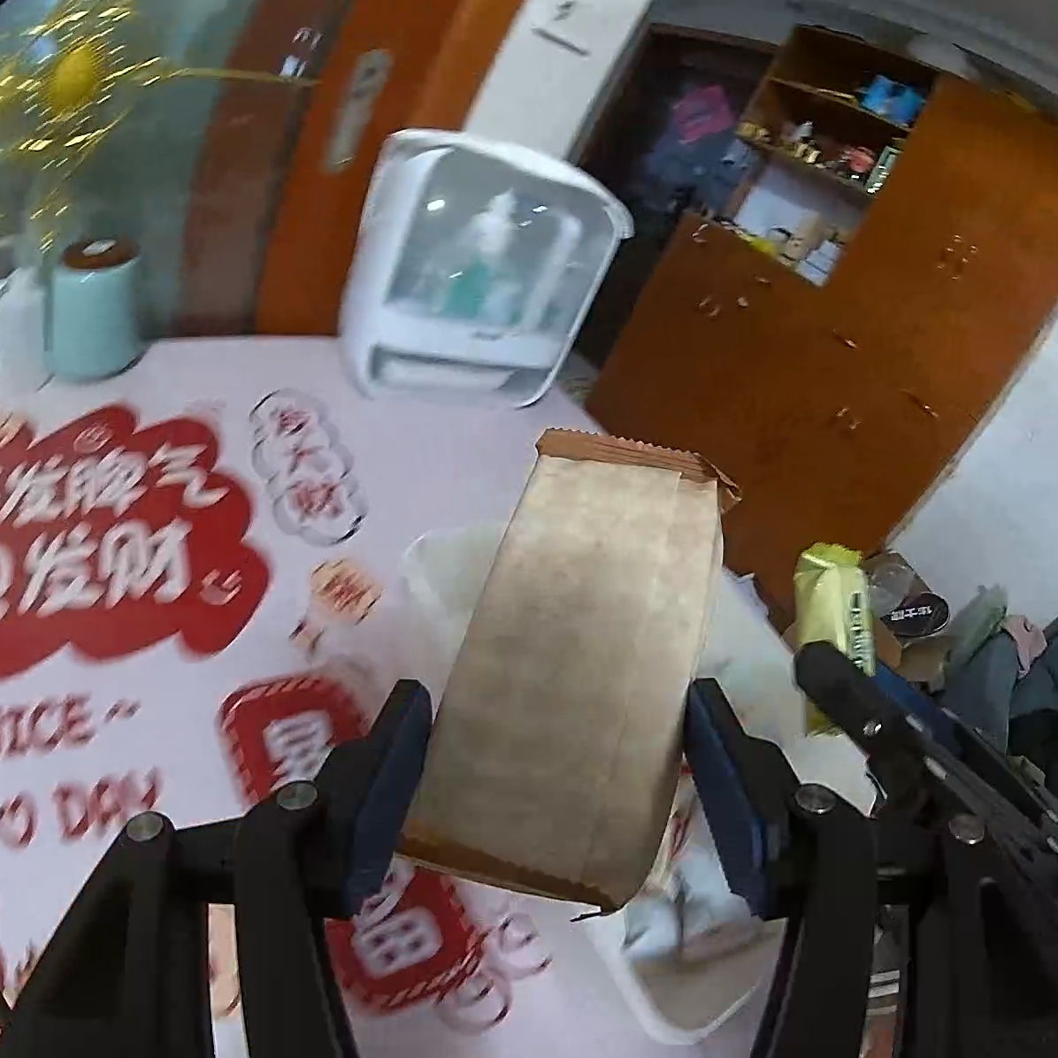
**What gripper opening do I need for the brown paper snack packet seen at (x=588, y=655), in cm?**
Approx. 4.9 centimeters.

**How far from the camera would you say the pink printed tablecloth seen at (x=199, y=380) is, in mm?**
Approx. 471 millimeters.

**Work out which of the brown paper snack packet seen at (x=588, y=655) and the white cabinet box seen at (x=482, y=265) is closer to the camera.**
The brown paper snack packet.

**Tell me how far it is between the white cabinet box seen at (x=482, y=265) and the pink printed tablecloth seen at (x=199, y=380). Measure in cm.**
Approx. 33.0 centimeters.

